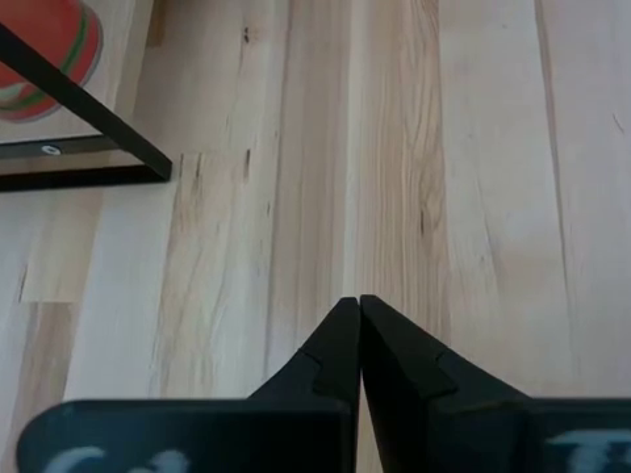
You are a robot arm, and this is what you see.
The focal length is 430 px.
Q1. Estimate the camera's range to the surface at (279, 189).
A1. about 8.1 in

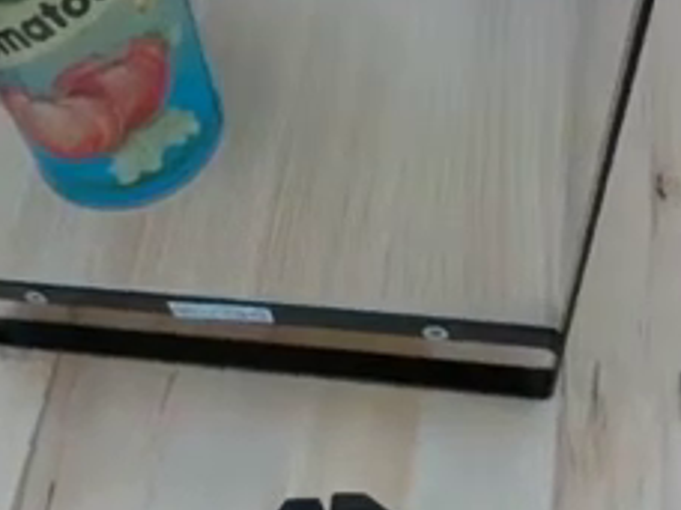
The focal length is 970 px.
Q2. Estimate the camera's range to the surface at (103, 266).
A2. about 12.2 in

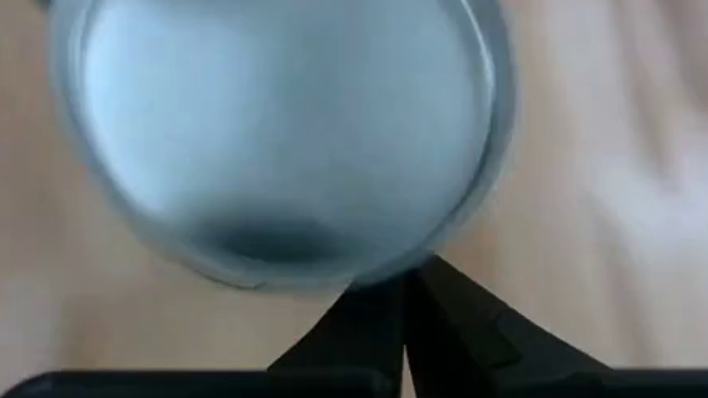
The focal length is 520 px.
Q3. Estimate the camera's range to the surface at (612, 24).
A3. about 8.7 in

